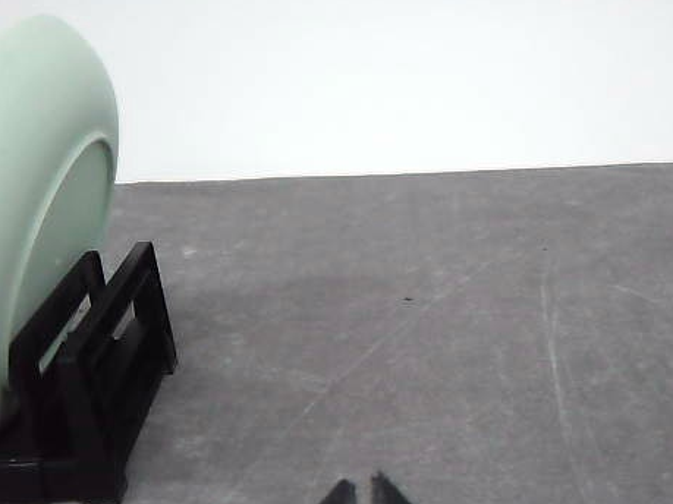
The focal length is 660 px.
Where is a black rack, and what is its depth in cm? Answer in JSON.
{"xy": [63, 447], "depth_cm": 30.0}
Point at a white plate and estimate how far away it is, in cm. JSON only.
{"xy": [2, 205], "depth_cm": 22.2}
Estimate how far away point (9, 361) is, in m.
0.259
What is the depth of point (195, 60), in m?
0.647
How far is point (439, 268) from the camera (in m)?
0.501
